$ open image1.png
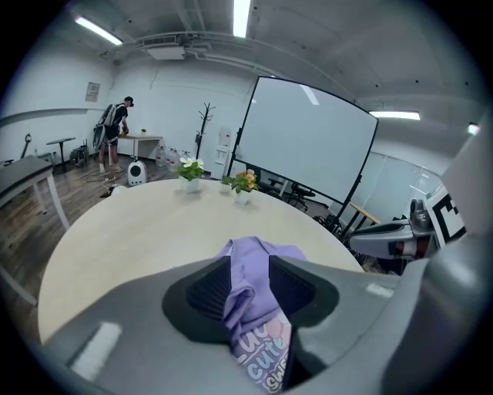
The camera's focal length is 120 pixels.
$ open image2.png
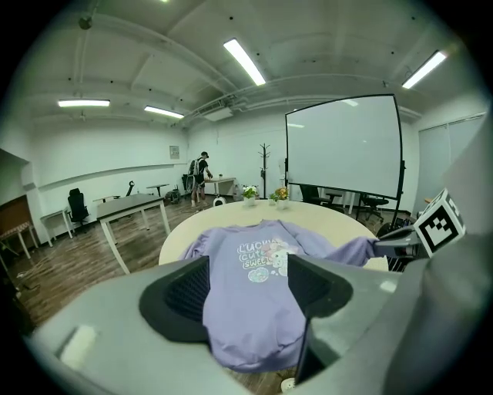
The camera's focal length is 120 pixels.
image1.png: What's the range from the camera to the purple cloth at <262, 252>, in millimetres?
~294 mm

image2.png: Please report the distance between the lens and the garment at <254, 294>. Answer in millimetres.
~216 mm

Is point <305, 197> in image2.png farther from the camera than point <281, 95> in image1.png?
Yep

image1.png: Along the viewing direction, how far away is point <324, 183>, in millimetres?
~944 mm

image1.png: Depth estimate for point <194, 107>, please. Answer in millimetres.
~2211 mm

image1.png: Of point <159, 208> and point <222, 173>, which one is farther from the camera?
Point <222, 173>

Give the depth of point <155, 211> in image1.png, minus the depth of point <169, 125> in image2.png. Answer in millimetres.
-3332 mm

